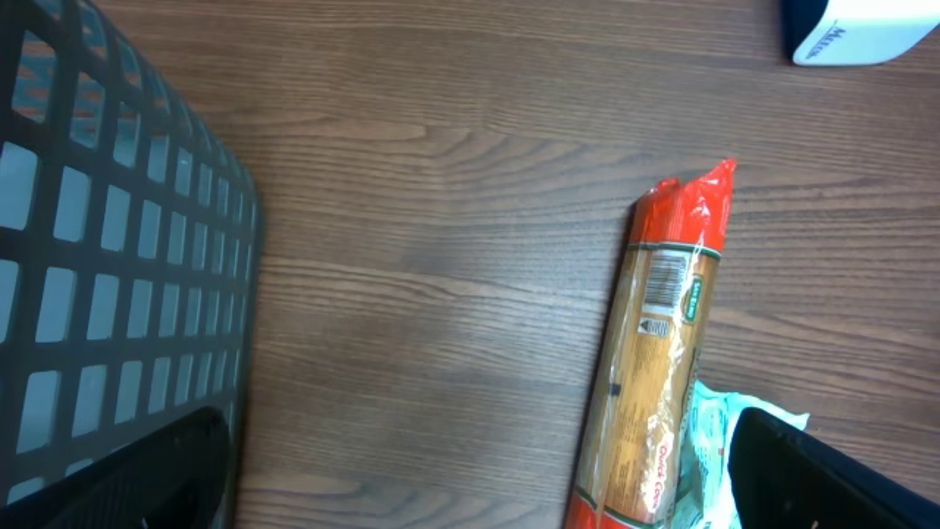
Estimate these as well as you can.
### Operator question: how far should I jog the arm left/right and up/down to center on the white barcode scanner near (840,31)? [cm] Leave out the unit. Positive means left and up.
[-27.6, +7.4]

### Given the gripper's current pointing direction, how far ahead of the fingertips is the white barcode scanner near (840,31)? [cm] Leave out the unit.
32.5

